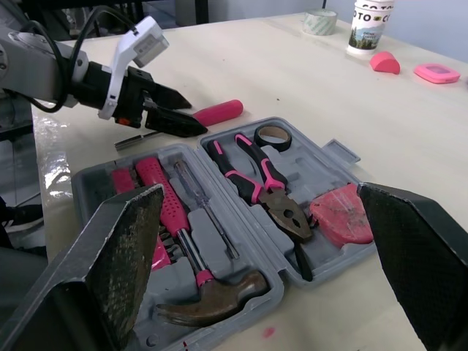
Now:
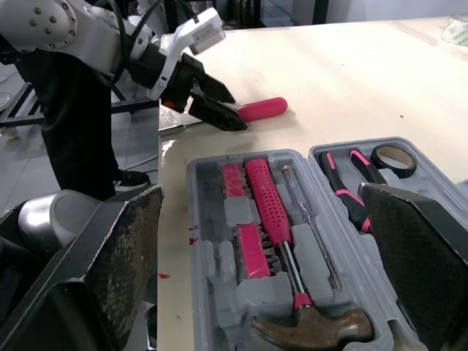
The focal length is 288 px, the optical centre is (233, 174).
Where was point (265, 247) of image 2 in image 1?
[164, 239]
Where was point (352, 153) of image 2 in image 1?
[237, 137]
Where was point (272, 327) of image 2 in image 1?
[177, 308]
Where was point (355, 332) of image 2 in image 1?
[253, 290]
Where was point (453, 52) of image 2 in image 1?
[314, 41]
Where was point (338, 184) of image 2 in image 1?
[227, 167]
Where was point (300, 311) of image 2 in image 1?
[202, 286]
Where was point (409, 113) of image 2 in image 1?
[284, 96]
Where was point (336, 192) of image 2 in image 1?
[225, 174]
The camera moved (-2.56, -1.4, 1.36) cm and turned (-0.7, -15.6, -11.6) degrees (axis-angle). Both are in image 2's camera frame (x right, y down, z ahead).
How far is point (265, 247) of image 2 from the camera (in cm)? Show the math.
In image 1: (164, 239)
Lens distortion: small
Without the rotation = (164, 239) rotated by (0.7, 15.6, 11.6) degrees = (232, 226)
Parallax in x = 232 - 265 = -33 px
Pixels from centre = 232 - 233 = -1 px
Depth = (focal length * move right - pixels from centre * move ahead) / parallax = (288 * (-2.56) - (-1) * 1.36) / (-33) = (-737.28 - (-1.36)) / (-33) = -735.92 / (-33) = 22.3 cm
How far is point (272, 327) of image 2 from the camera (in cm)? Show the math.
In image 1: (177, 308)
Lens distortion: small
Without the rotation = (177, 308) rotated by (0.7, 15.6, 11.6) degrees = (231, 294)
Parallax in x = 231 - 272 = -41 px
Pixels from centre = 231 - 233 = -2 px
Depth = (focal length * move right - pixels from centre * move ahead) / parallax = (288 * (-2.56) - (-2) * 1.36) / (-41) = (-737.28 - (-2.72)) / (-41) = -734.56 / (-41) = 17.9 cm
